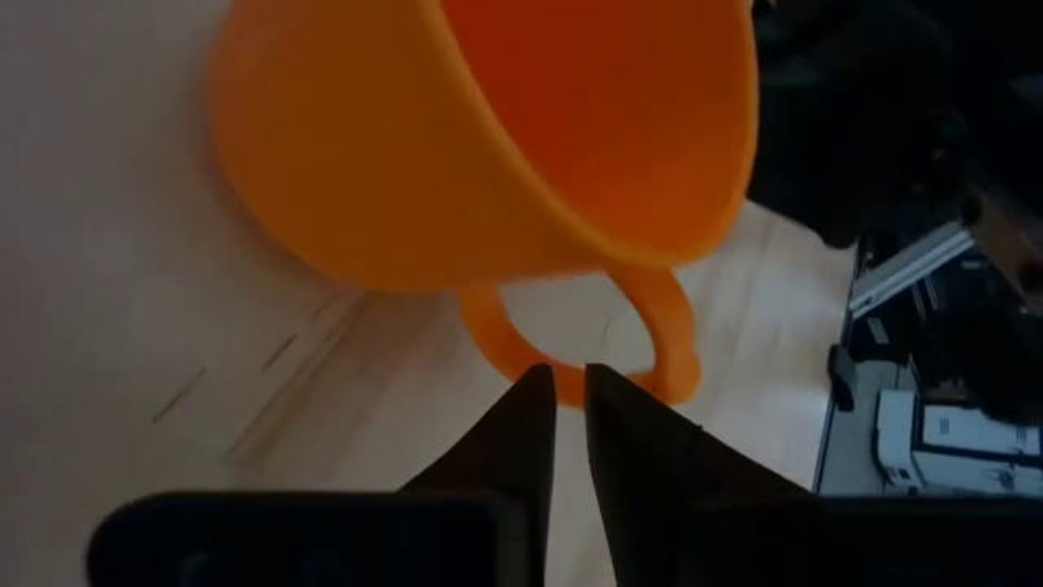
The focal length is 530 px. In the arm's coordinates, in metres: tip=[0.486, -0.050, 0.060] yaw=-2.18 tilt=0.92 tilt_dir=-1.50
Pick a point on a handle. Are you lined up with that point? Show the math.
Handle: at (509, 343)
Going straight down, the gripper lands at: (408, 391)
Offset right in the picture ≈ 0.017 m
Offset up in the picture ≈ 0.013 m
Picture right, in the arm's axes = (cos(yaw), sin(yaw)) = (cos(-2.18), sin(-2.18)) = (-0.572, -0.820)
Picture up, in the arm's axes = (-sin(yaw), cos(yaw)) = (0.820, -0.572)
Move = offset right × picture right + offset up × picture up = 0.017 × (-0.572, -0.820) + 0.013 × (0.820, -0.572) = (0.001, -0.021) m
Goal = tip + move = (0.486, -0.050) + (0.001, -0.021) = (0.487, -0.071) m
Distance to move = √(0.001² + (-0.021)²) = 0.021 m
Lined up (within 0.02 m)? 0.021 ≥ 0.02, so no
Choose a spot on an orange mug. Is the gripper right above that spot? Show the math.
Orange mug: at (476, 144)
Going straight down, the gripper lands at: (408, 391)
Offset right in the picture ≈ -0.041 m (as if seen from straight overhead; perspective puts the point's pixel right of the landing spot)
Offset up in the picture ≈ 0.034 m
Picture right, in the arm's axes = (cos(yaw), sin(yaw)) = (cos(-2.18), sin(-2.18)) = (-0.572, -0.820)
Picture up, in the arm's axes = (-sin(yaw), cos(yaw)) = (0.820, -0.572)
Move = offset right × picture right + offset up × picture up = -0.041 × (-0.572, -0.820) + 0.034 × (0.820, -0.572) = (0.051, 0.014) m
Goal = tip + move = (0.486, -0.050) + (0.051, 0.014) = (0.537, -0.036) m
Distance to move = √(0.051² + 0.014²) = 0.053 m
Lined up (within 0.02 m)? 0.053 ≥ 0.02, so no
